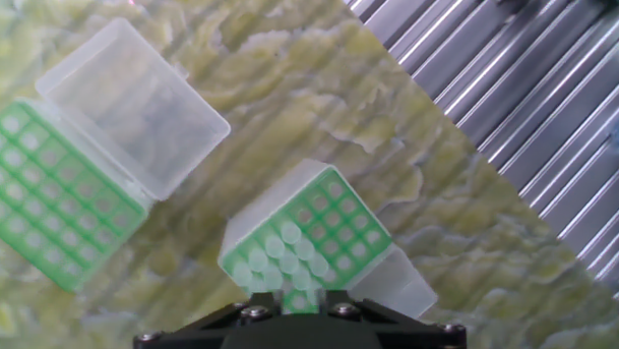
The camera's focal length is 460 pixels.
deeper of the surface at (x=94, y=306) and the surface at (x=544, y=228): The surface at (x=544, y=228)
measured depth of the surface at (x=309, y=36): 490 millimetres
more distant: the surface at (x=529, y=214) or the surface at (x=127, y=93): The surface at (x=529, y=214)
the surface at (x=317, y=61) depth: 496 millimetres
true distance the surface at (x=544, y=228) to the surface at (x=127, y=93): 505 millimetres
